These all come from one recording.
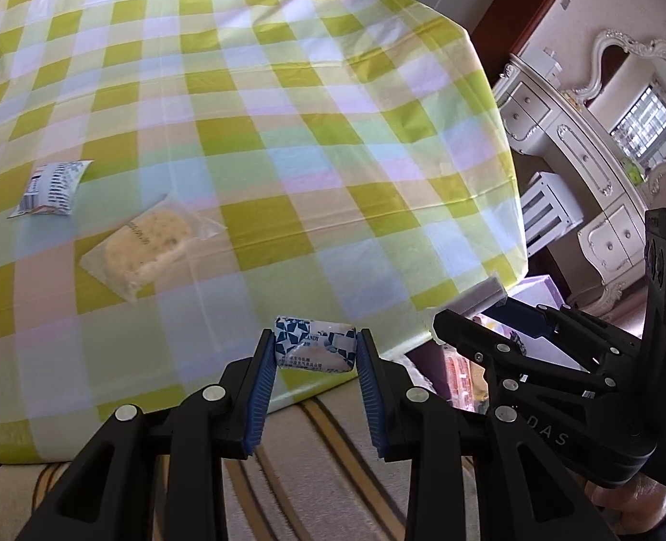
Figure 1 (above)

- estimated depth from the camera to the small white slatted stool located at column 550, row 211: 93.1 cm
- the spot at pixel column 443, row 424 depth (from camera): 6.5 cm
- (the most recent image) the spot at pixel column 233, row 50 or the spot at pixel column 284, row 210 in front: The spot at pixel column 284, row 210
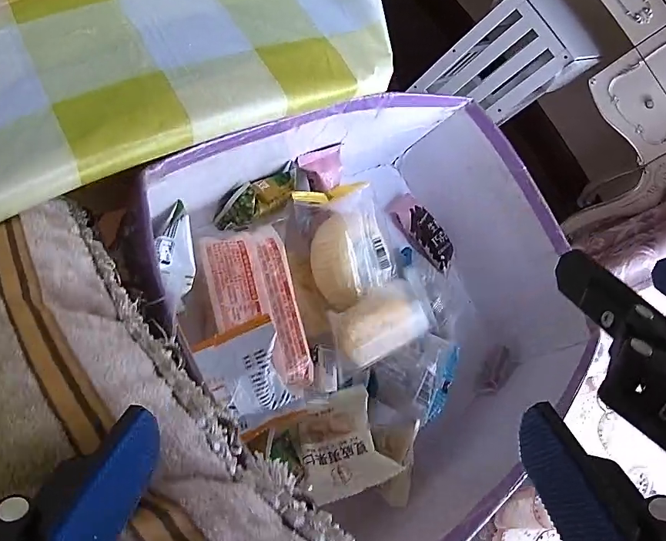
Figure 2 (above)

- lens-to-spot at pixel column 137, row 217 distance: 19.7 cm
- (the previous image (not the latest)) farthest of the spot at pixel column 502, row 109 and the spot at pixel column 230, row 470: The spot at pixel column 502, row 109
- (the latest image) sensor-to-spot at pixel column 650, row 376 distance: 10.3 cm
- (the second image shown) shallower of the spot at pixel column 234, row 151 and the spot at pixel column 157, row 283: The spot at pixel column 157, row 283
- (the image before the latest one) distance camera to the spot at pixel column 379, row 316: 20.7 cm
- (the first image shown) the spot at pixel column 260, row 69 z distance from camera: 30.6 cm
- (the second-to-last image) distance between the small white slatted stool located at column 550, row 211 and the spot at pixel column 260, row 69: 115.0 cm
